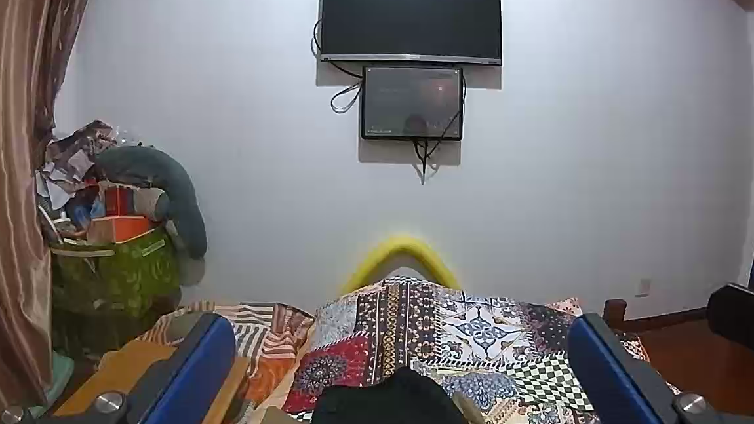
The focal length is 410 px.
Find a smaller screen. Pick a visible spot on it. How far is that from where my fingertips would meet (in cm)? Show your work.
Where the fingertips would meet: at (402, 309), depth ≈ 13.1 cm
Smaller screen: at (412, 101), depth ≈ 150.3 cm
Ahead = object depth - fingertip depth = 150.3 - 13.1 = 137.2 cm
Right of the fingertips ≈ 3.2 cm
Down from the fingertips ≈ -42.1 cm
Distance = √(ahead² + right² + down²) = √(137.2² + 3.2² + (-42.1)²) = 143.5 cm
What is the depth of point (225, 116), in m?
1.545
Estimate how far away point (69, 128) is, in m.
1.456
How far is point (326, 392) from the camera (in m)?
0.572
